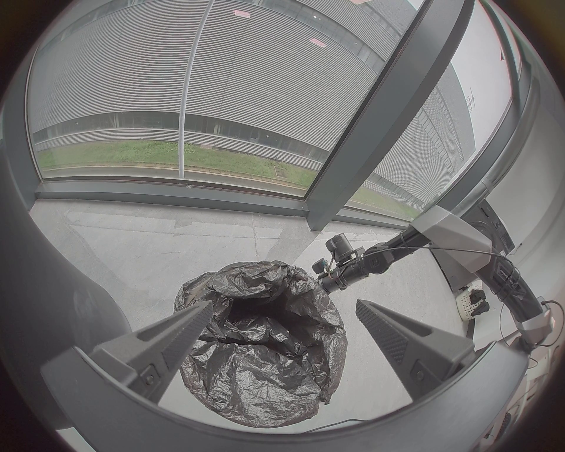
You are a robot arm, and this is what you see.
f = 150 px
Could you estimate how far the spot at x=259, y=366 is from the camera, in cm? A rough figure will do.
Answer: roughly 17 centimeters
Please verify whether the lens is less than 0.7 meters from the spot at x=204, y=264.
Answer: yes
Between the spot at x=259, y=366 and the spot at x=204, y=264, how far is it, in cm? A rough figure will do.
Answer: roughly 34 centimeters
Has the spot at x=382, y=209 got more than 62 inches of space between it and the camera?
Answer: no
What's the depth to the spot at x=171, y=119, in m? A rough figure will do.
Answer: roughly 0.34 meters
